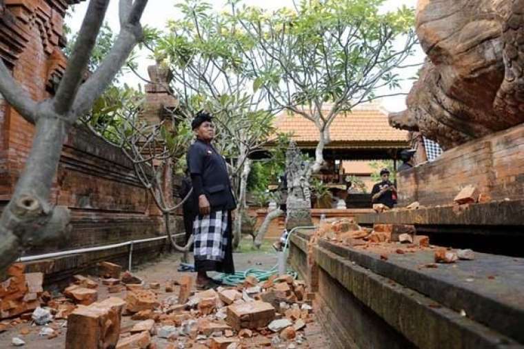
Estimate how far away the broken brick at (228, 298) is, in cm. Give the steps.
Endpoints: (219, 296), (242, 296)
True size ≈ 17.7 cm
Size in the image = 242 - 219 = 23 px
Focal length ≈ 460 px
Depth = focal length · true size / size in the image = 460 · 17.7 / 23 = 354.0 cm
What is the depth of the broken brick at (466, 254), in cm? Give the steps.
Endpoints: (456, 254), (474, 254)
True size ≈ 5.5 cm
Size in the image = 474 - 456 = 18 px
Depth = focal length · true size / size in the image = 460 · 5.5 / 18 = 140.6 cm
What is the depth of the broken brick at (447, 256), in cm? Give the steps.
Endpoints: (434, 255), (457, 255)
True size ≈ 7.0 cm
Size in the image = 457 - 434 = 23 px
Depth = focal length · true size / size in the image = 460 · 7.0 / 23 = 140.0 cm
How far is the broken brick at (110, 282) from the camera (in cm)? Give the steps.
Endpoints: (102, 283), (119, 281)
True size ≈ 17.7 cm
Size in the image = √((119 - 102)² + (283 - 281)²) = 17 px
Depth = focal length · true size / size in the image = 460 · 17.7 / 17 = 478.9 cm
